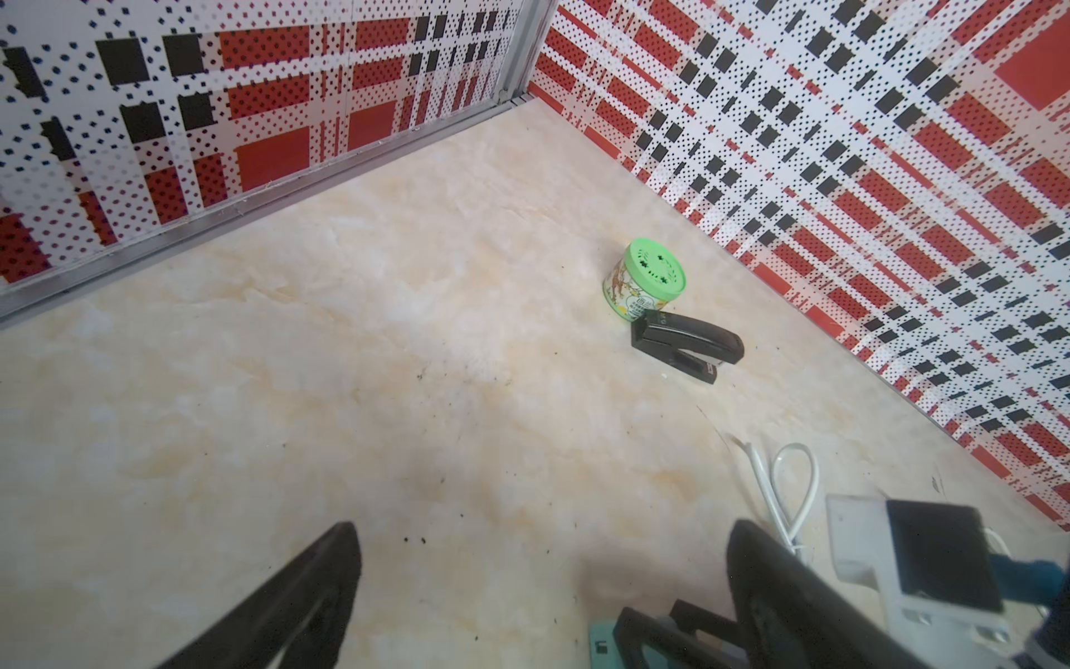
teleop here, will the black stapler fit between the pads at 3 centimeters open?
no

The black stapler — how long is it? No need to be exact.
10 centimeters

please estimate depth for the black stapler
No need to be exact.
36 centimeters

